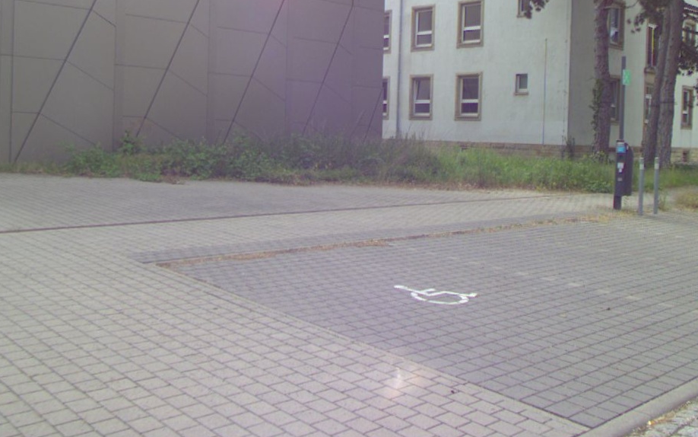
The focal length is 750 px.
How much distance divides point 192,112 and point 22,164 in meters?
4.81

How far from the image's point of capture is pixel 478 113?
36303 millimetres

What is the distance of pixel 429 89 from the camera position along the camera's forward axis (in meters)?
40.8

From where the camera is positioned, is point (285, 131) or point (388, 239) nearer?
point (388, 239)

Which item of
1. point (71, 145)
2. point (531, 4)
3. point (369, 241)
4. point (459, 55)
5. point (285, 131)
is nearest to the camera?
point (369, 241)

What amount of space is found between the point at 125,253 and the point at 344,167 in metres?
10.8

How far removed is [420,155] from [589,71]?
1682 cm

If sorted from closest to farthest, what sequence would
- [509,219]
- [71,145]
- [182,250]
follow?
1. [182,250]
2. [509,219]
3. [71,145]

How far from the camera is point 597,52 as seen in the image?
2887 cm

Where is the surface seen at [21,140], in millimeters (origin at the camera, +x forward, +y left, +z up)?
(16397, 7342, 1663)

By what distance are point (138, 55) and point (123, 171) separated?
346 centimetres

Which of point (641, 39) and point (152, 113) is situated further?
point (641, 39)

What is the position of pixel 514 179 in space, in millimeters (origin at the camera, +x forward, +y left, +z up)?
(19707, -4222, 1000)

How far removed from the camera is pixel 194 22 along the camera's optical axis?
62.9 ft

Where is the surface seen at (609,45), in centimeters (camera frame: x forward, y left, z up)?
(3481, -1186, 764)

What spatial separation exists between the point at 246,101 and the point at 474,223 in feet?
33.7

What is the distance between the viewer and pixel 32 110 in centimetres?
1647

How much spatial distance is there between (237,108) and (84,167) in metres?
5.36

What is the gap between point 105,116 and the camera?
17.7 m

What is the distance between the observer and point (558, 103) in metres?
33.3

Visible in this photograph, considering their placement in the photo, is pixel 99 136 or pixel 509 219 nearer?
pixel 509 219

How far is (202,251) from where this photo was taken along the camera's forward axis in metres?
8.44

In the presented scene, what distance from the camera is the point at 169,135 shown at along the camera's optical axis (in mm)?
19069
